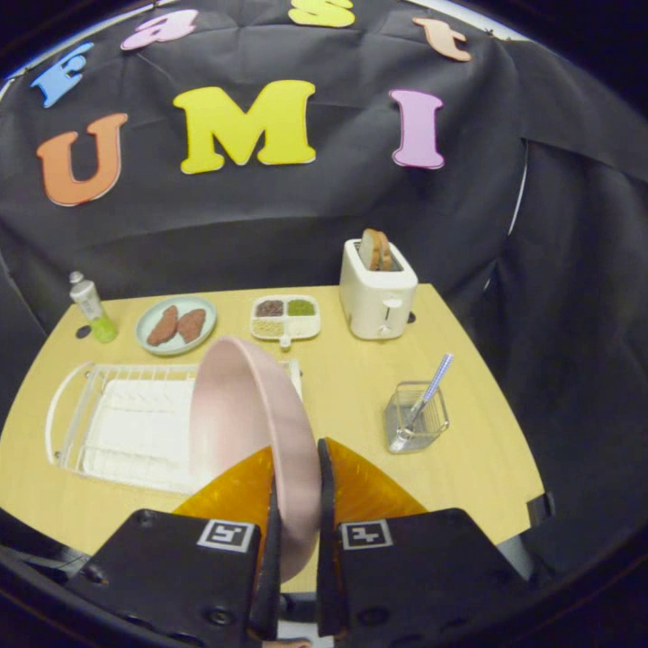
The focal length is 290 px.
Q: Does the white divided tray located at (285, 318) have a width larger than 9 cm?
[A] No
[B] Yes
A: B
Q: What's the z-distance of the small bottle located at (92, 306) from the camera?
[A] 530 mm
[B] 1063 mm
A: A
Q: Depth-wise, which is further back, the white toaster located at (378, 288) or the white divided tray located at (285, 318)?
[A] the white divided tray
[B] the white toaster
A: A
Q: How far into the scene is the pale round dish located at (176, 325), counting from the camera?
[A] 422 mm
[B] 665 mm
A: B
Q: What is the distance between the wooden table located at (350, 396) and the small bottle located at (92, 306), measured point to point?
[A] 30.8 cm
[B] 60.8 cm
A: B
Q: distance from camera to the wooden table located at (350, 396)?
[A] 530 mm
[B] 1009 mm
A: A
